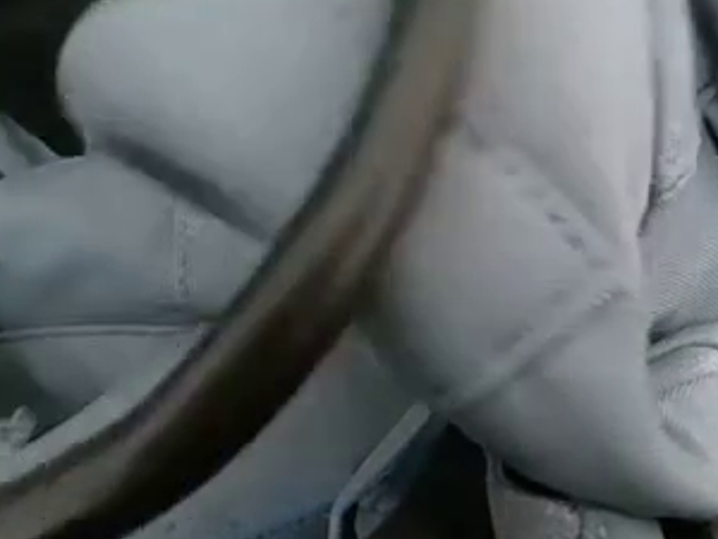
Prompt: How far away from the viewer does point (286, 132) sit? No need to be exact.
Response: That's 7 centimetres.

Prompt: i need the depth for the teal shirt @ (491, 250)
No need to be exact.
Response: Roughly 7 centimetres from the viewpoint.

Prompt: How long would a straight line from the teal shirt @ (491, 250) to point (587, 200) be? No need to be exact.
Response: Roughly 1 centimetre in a straight line.

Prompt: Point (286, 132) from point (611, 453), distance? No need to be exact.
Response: It comes to 4 centimetres.

